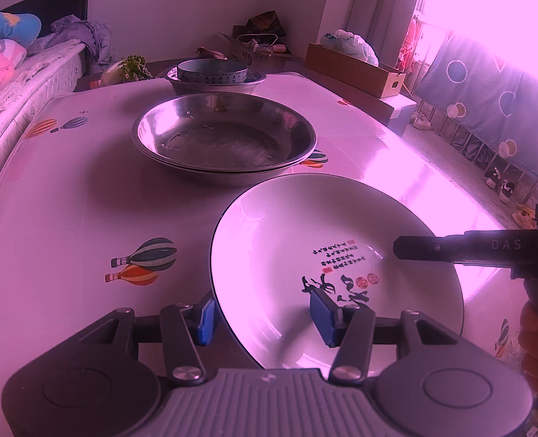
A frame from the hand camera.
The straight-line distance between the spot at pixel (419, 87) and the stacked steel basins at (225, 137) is 2613 millimeters.
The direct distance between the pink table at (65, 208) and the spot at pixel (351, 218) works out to 258 millimeters.
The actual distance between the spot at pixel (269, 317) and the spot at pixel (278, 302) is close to 12 millimeters.
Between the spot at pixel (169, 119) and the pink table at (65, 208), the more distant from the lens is the spot at pixel (169, 119).
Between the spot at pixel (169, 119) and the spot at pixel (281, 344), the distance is 276 millimeters.
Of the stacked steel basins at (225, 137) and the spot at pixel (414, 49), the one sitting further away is the spot at pixel (414, 49).
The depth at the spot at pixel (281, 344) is 143 millimeters.
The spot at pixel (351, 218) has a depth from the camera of 217 millimeters.
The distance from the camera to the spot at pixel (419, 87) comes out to 2099 millimeters.
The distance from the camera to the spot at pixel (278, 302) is 163 millimeters.
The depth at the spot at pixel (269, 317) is 154 millimeters.
